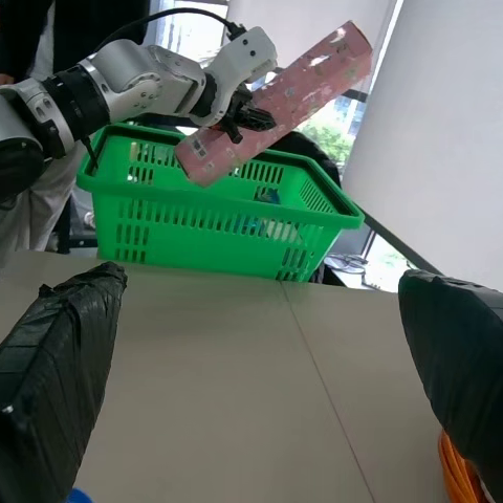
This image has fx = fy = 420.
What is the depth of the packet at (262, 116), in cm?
47.2
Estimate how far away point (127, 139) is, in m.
0.726
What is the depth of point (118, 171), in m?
0.746
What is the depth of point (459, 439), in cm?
7.8
